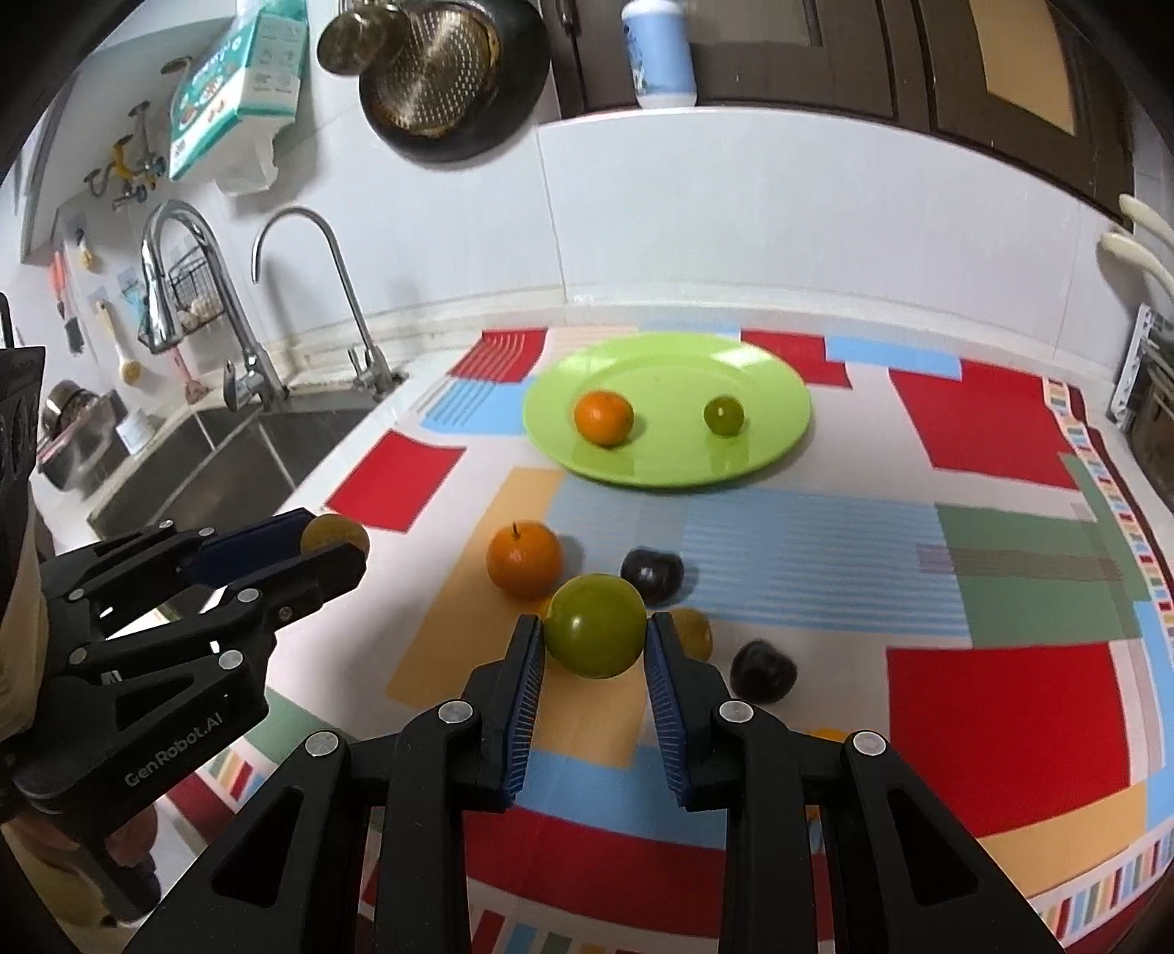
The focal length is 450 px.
(1) If the two were slid sideways, each keeping its distance from the camera, until they overlapped in the picture, which of the green fruit located at column 593, row 627 or the orange located at column 605, row 415 would be on top?
Solution: the green fruit
(2) Which of the green fruit located at column 593, row 627 or the orange located at column 605, row 415 could the wrist camera touch with a shorter straight move?
Solution: the green fruit
